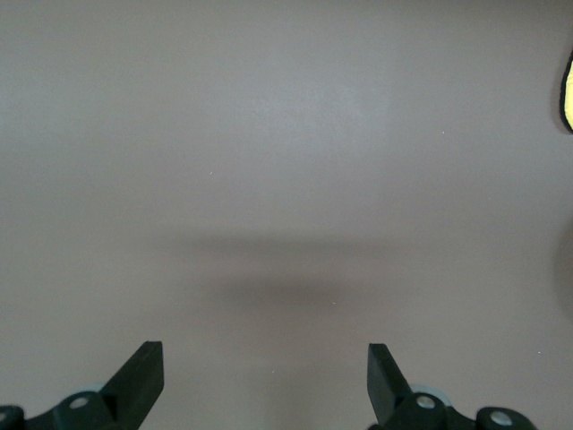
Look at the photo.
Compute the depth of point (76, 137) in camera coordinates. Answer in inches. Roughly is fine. Depth: 22 inches.
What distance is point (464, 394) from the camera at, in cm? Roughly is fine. Close to 61 centimeters.
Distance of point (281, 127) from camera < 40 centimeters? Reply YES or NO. NO
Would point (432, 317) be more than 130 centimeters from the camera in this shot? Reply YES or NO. NO
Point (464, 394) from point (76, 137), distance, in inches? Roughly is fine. Roughly 31 inches in a straight line.
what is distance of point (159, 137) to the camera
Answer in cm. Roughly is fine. Its depth is about 55 centimeters.
